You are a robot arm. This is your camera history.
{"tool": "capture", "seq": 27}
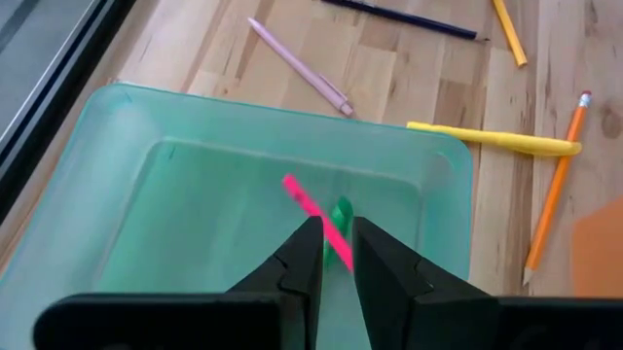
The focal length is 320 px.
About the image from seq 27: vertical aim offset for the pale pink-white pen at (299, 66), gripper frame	0.05 m up
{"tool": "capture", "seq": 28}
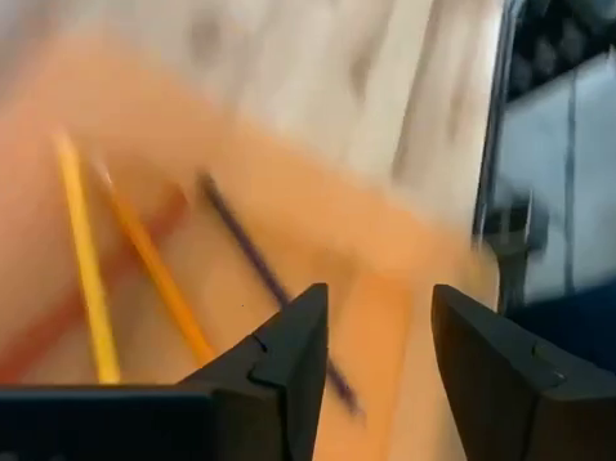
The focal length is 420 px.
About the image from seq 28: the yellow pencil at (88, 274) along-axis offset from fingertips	0.07 m
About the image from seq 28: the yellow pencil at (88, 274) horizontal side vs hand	Left
